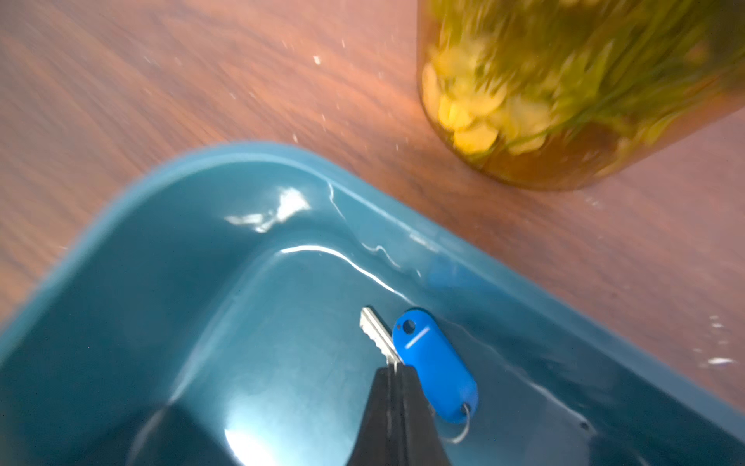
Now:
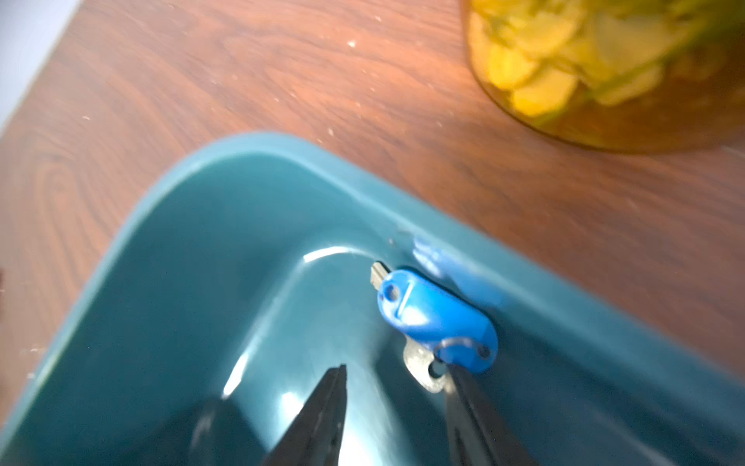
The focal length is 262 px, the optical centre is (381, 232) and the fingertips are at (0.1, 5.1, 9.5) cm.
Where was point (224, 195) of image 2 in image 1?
[217, 193]
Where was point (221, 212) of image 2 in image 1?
[203, 210]
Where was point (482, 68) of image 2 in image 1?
[433, 110]
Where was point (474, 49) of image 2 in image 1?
[427, 93]
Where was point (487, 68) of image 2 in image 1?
[438, 111]
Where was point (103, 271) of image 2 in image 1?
[71, 265]
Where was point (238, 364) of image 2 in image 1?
[190, 365]
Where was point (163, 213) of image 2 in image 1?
[152, 204]
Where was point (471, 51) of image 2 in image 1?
[424, 94]
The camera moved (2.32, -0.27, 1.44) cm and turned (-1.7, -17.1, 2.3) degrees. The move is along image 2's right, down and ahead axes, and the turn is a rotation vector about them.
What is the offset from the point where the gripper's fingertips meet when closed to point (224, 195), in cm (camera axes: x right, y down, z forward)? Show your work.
In image 1: (217, 193)
Lens distortion: small
Without the rotation = (217, 193) rotated by (1.7, 17.1, -2.3) degrees = (309, 195)
Disparity in x = 309 - 224 = 85 px
Pixels from centre = 309 - 381 = -72 px
Depth = (focal length * move right - pixels from centre * move ahead) / disparity = (262 * 2.32 - (-72) * 1.44) / 85 = (607.84 - (-103.68)) / 85 = 711.52 / 85 = 8.4 cm
Right of the camera = (x - centre x) * depth / focal length = (224 - 381) * 8.4 / 262 = -5.0 cm
Down from the camera = (y - centre y) * depth / focal length = (195 - 232) * 8.4 / 262 = -1.2 cm
From the fingertips = (right, down, depth) - fingertips = (-5.0, -1.2, 8.4) - (0.1, 5.1, 9.5) = (-5.1, -6.3, -1.1) cm
Is that point where the fingertips would close? no
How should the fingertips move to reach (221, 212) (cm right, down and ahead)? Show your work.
In image 1: (203, 210)
Lens distortion: small
Without the rotation = (203, 210) rotated by (1.7, 17.1, -2.3) degrees = (299, 210)
Disparity in x = 299 - 221 = 78 px
Pixels from centre = 299 - 381 = -82 px
Depth = (focal length * move right - pixels from centre * move ahead) / disparity = (262 * 2.32 - (-82) * 1.44) / 78 = (607.84 - (-118.08)) / 78 = 725.92 / 78 = 9.3 cm
Right of the camera = (x - centre x) * depth / focal length = (221 - 381) * 9.3 / 262 = -5.7 cm
Down from the camera = (y - centre y) * depth / focal length = (212 - 232) * 9.3 / 262 = -0.7 cm
From the fingertips = (right, down, depth) - fingertips = (-5.7, -0.7, 9.3) - (0.1, 5.1, 9.5) = (-5.8, -5.8, -0.2) cm
Is that point where the fingertips would close? no
